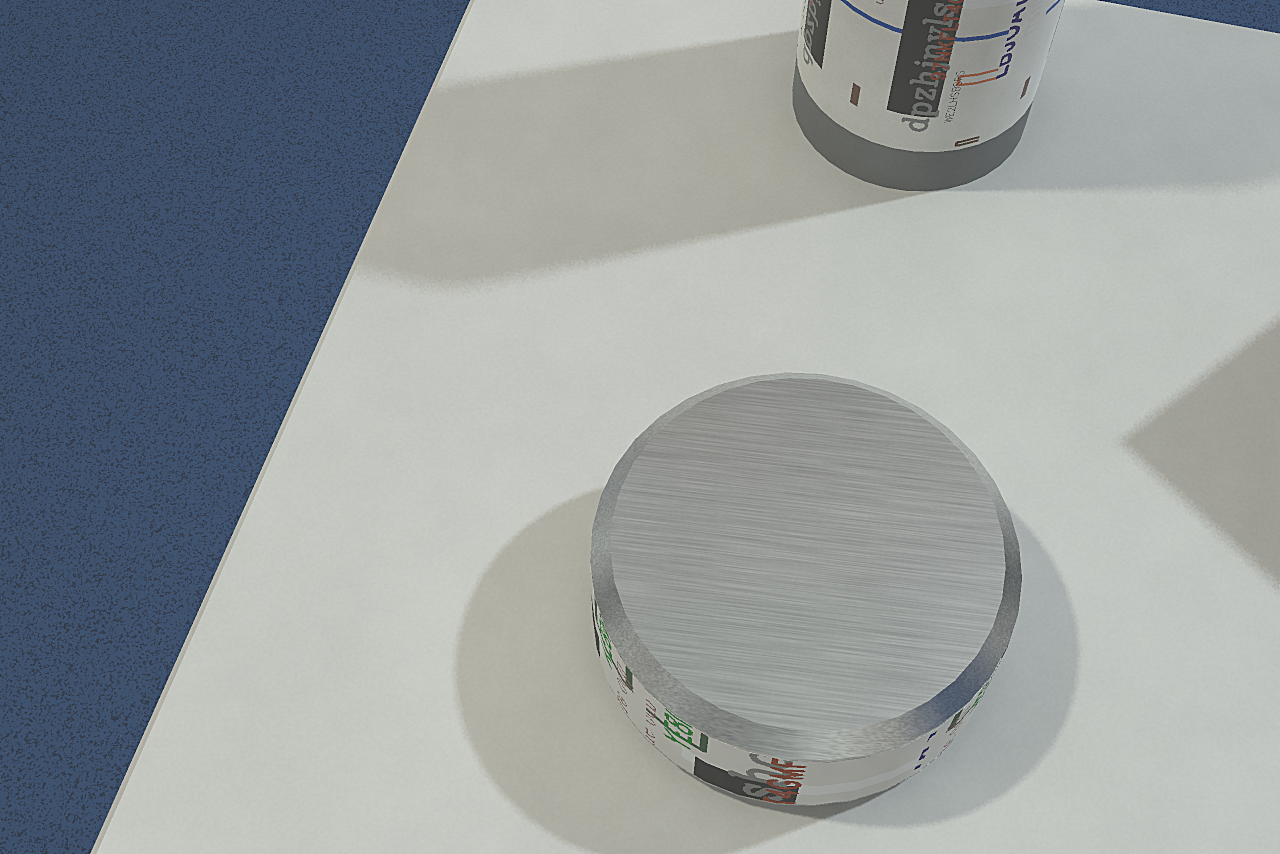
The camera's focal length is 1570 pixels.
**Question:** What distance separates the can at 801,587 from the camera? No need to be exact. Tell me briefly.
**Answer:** 30 cm or so.

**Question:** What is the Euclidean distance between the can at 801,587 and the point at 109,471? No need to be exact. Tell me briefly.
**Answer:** I get 114 cm.

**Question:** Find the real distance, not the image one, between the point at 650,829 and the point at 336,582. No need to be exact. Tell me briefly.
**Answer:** Around 9 cm, point to point.

